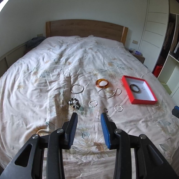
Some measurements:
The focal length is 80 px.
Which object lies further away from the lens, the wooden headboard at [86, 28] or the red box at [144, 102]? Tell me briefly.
The wooden headboard.
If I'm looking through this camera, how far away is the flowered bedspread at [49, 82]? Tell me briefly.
I'd estimate 44 cm.
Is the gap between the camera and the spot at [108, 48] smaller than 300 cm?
yes
